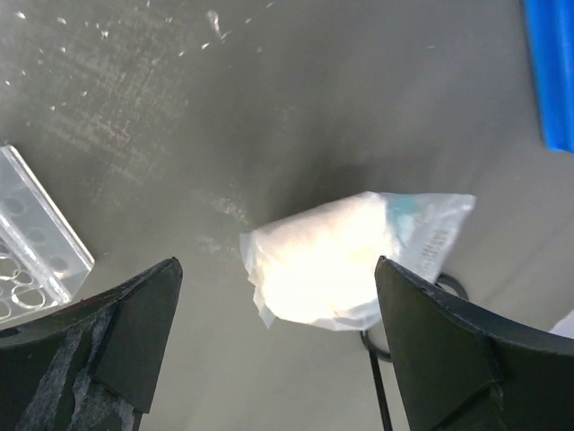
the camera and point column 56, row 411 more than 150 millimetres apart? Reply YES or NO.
NO.
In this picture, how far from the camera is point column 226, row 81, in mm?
Looks like 170 millimetres.
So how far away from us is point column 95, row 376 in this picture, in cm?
I'd estimate 8.0 centimetres.
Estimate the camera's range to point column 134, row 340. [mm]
101 millimetres from the camera.
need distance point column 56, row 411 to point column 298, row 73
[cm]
Roughly 16.0 centimetres in a straight line.
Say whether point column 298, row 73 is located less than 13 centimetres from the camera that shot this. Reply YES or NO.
NO.
